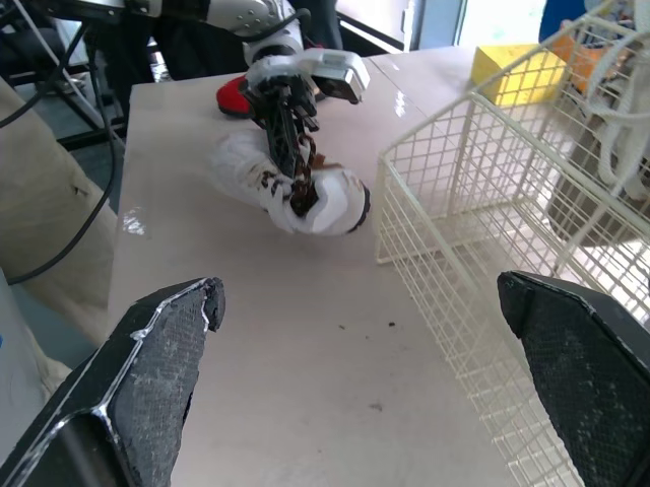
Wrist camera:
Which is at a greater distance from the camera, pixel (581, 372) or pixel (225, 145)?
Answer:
Pixel (225, 145).
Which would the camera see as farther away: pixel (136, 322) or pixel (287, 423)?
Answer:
Pixel (287, 423).
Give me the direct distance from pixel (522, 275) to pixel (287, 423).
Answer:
About 0.202 metres.
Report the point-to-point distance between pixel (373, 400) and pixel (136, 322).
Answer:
About 0.217 metres.
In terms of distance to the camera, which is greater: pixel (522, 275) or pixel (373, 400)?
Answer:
Pixel (373, 400).
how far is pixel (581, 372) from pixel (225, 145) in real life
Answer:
About 0.338 metres.
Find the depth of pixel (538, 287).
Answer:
About 0.087 metres.
